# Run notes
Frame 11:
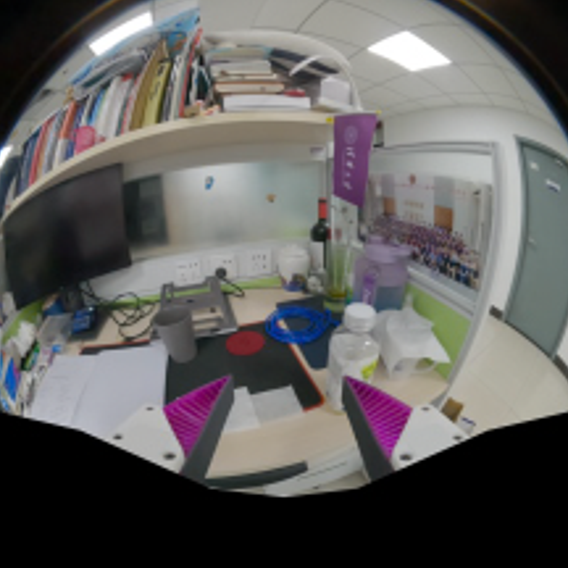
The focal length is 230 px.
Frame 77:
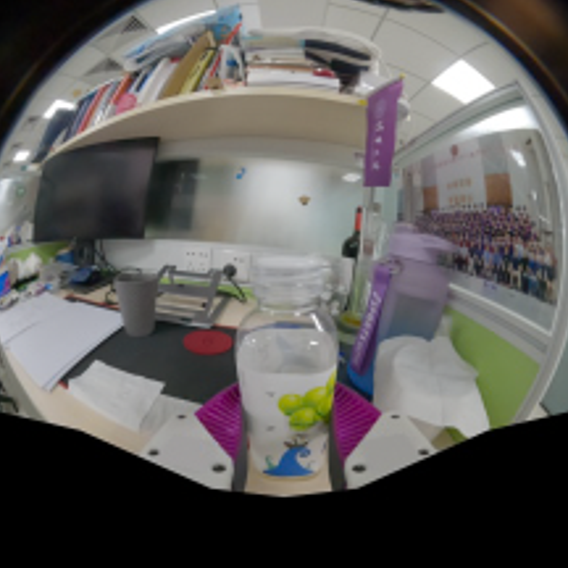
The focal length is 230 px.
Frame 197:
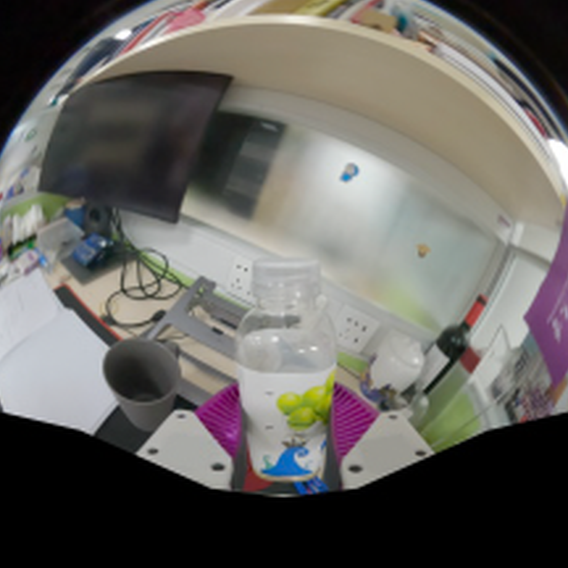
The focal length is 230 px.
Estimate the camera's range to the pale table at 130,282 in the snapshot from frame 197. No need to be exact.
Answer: 17 inches
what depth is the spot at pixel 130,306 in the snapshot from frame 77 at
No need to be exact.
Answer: 12 inches
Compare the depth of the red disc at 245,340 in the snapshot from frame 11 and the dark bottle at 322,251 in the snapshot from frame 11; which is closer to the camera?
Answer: the red disc
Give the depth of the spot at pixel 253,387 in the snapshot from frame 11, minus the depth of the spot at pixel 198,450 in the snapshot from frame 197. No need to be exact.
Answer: 12 inches
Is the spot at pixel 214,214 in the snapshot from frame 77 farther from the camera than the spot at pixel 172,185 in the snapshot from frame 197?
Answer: yes
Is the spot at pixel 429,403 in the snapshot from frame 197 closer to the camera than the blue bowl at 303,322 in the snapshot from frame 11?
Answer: yes
